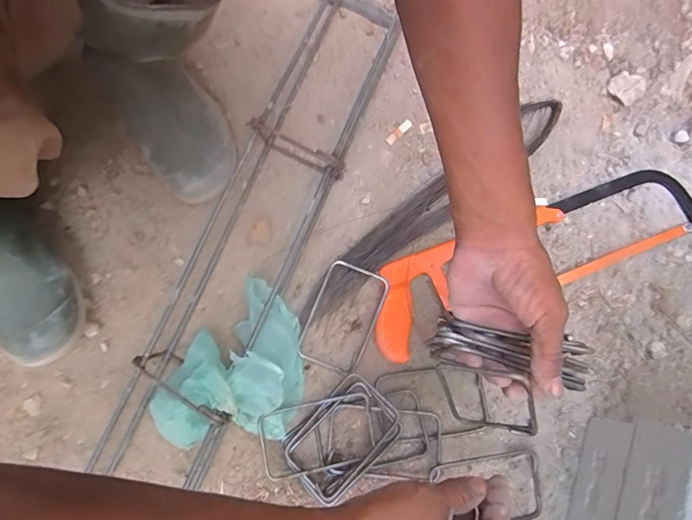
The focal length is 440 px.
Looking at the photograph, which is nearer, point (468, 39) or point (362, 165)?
point (468, 39)

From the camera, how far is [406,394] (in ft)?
1.601

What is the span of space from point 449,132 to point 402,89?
0.278m

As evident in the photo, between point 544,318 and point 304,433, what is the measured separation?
0.896ft

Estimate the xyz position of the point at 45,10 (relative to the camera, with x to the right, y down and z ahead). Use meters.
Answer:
(-0.222, -0.184, 0.314)

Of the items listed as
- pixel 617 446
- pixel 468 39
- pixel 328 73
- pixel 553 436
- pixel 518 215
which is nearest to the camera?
pixel 468 39

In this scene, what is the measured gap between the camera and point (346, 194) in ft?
1.772

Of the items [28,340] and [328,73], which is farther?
[328,73]

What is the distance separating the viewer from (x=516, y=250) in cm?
32.1

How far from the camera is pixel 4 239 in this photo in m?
0.442

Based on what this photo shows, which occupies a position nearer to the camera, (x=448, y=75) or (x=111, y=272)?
(x=448, y=75)

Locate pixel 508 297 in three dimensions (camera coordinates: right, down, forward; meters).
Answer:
(0.119, 0.027, 0.327)

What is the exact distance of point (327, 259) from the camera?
0.524 m

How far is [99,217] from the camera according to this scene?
519mm

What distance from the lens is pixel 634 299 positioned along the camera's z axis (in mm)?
528

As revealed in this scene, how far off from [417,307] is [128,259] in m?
0.348

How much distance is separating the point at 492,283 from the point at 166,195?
0.395m

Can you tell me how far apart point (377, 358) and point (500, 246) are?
0.226 meters

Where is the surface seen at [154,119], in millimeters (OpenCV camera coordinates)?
(-218, -160, 489)

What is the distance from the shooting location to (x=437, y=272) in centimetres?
51.8

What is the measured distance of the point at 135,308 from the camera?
1.650 feet

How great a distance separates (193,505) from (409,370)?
27.5 cm

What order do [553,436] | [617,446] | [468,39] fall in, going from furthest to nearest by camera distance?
[553,436] → [617,446] → [468,39]
